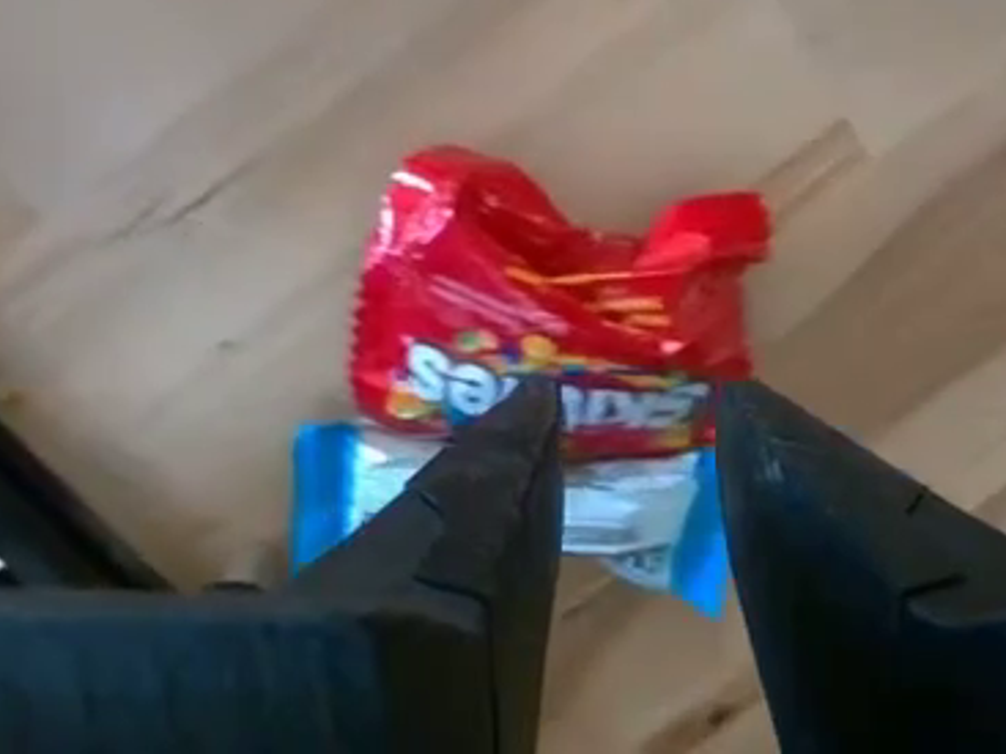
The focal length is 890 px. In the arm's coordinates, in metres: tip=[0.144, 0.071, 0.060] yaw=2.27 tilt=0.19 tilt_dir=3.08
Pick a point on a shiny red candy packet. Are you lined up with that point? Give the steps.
Shiny red candy packet: at (511, 297)
Where the gripper would land: (585, 312)
Error right in the image ≈ -0.014 m
Error up in the image ≈ 0.002 m
Image right, in the arm's axes = (cos(yaw), sin(yaw)) = (cos(2.27), sin(2.27)) = (-0.644, 0.765)
Image up, in the arm's axes = (-sin(yaw), cos(yaw)) = (-0.765, -0.644)
Move = error right * image right + error up * image up = -0.014 * (-0.644, 0.765) + 0.002 * (-0.765, -0.644) = (0.007, -0.012) m
Goal = tip + move = (0.144, 0.071) + (0.007, -0.012) = (0.151, 0.059) m
Length of the move = sqrt(0.007^2 + (-0.012)^2) = 0.014 m
Lined up (within 0.02 m)? 0.014 < 0.02, so yes
